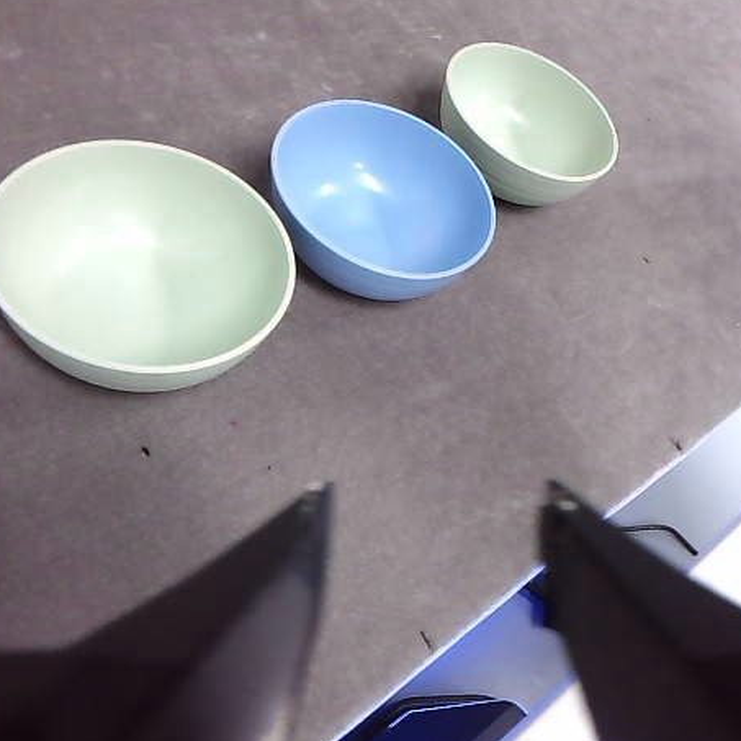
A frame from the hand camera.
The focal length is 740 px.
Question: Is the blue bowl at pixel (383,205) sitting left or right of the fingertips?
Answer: Left

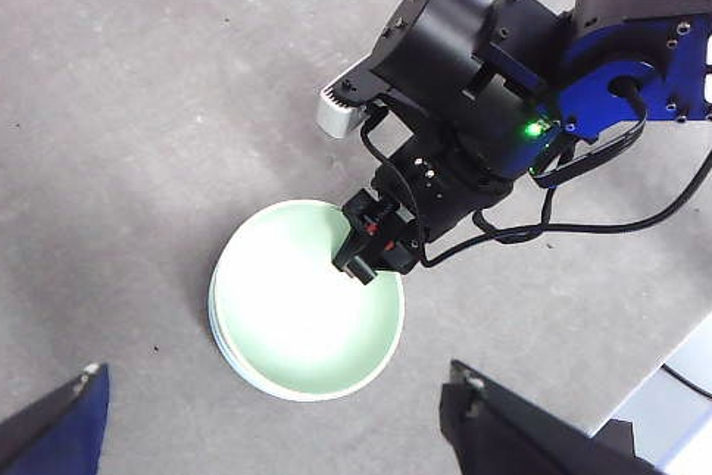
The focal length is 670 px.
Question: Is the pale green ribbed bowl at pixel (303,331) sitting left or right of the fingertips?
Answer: Right

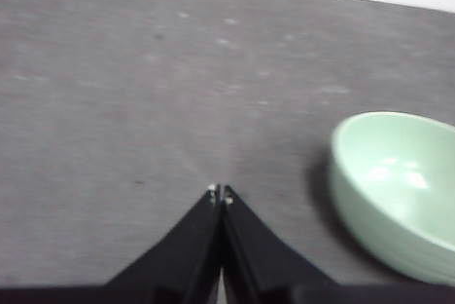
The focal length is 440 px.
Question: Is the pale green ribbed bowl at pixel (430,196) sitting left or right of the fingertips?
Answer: Right

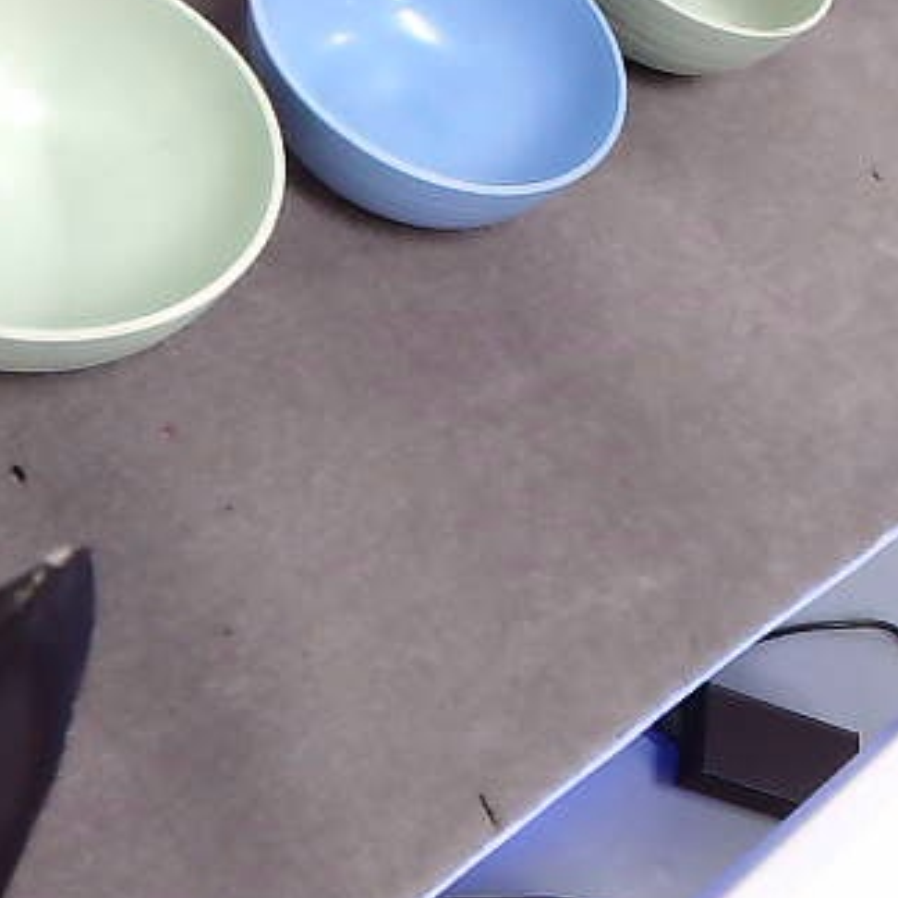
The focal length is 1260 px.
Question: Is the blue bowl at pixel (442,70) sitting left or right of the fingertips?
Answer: Left

